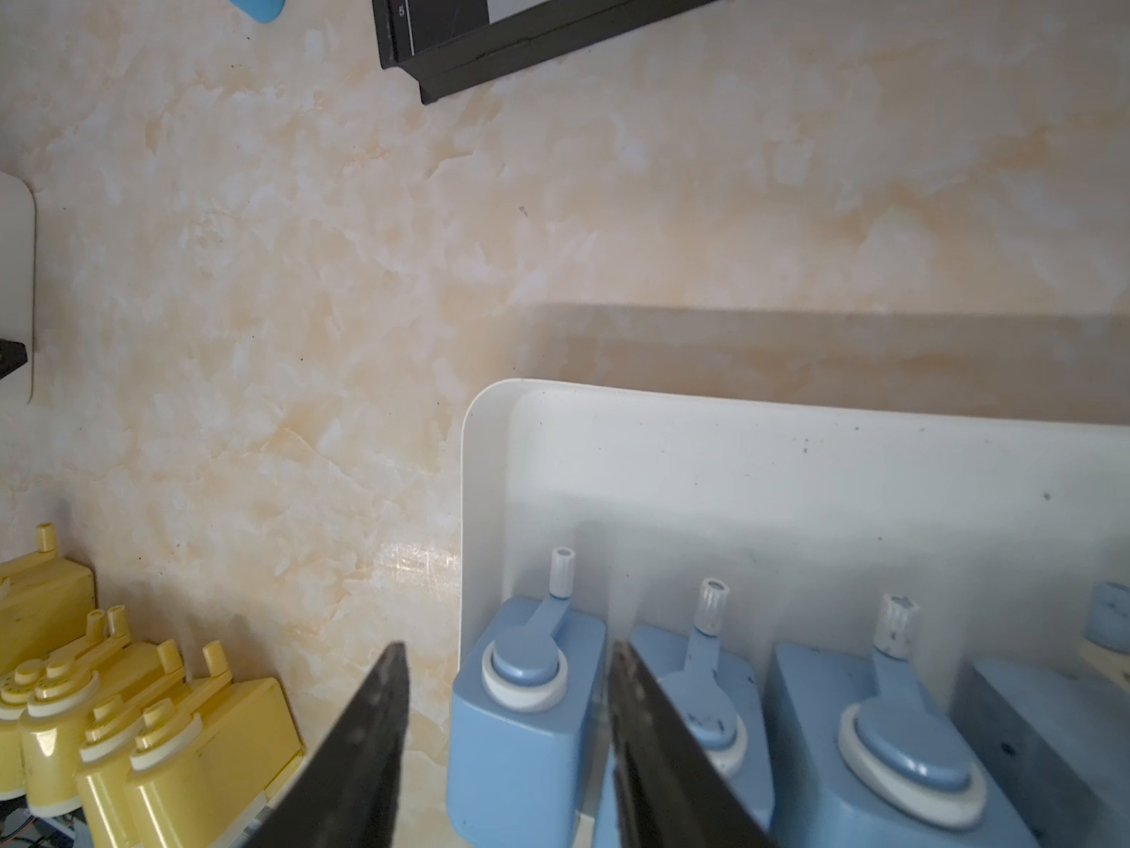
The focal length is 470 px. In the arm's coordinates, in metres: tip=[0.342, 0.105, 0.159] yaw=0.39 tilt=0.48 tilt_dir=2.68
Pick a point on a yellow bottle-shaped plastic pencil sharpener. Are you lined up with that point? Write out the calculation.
Yellow bottle-shaped plastic pencil sharpener: pixel (7, 610)
Spot straight below the gripper: (609, 489)
Offset right in the picture: about -0.415 m
Offset up in the picture: about -0.110 m
Picture right, in the arm's axes = (cos(yaw), sin(yaw)) = (cos(0.39), sin(0.39)) = (0.925, 0.380)
Picture up, in the arm's axes = (-sin(yaw), cos(yaw)) = (-0.380, 0.925)
Move = offset right * picture right + offset up * picture up = -0.415 * (0.925, 0.380) + (-0.110) * (-0.380, 0.925) = (-0.342, -0.259) m
New position = tip + move = (0.342, 0.105) + (-0.342, -0.259) = (0.000, -0.154) m
Length of the move = sqrt((-0.342)^2 + (-0.259)^2) = 0.429 m
Lined up (within 0.02 m)? 0.429 >= 0.02, so no
